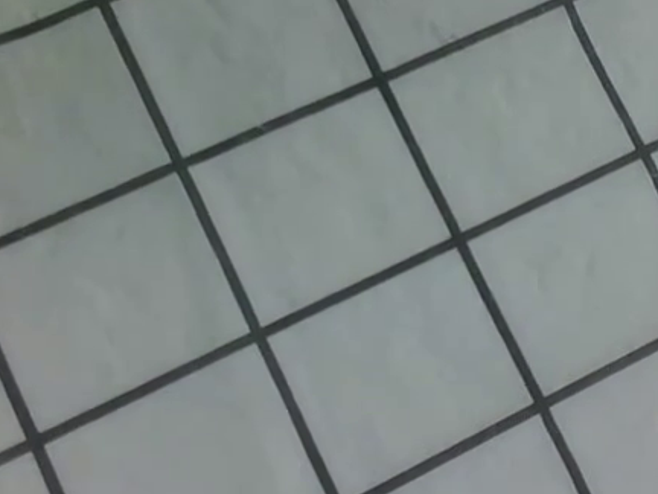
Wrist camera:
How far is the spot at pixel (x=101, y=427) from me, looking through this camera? 11.0 in
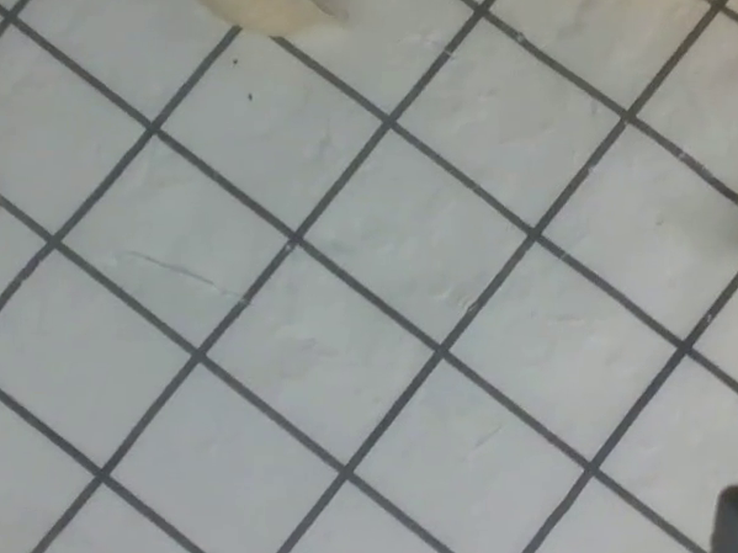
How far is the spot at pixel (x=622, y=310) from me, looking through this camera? 11.4 in
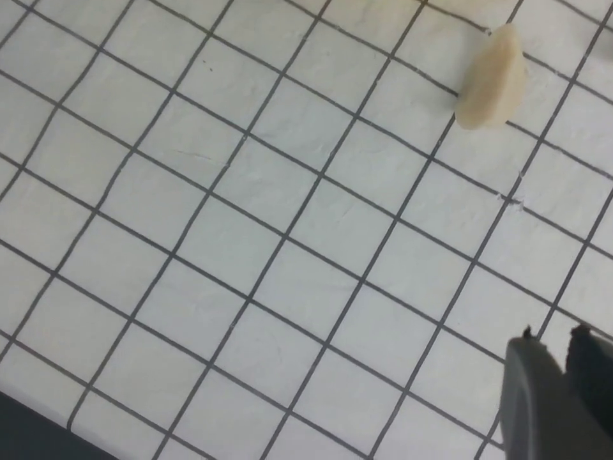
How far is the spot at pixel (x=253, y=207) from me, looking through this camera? 12.6 in
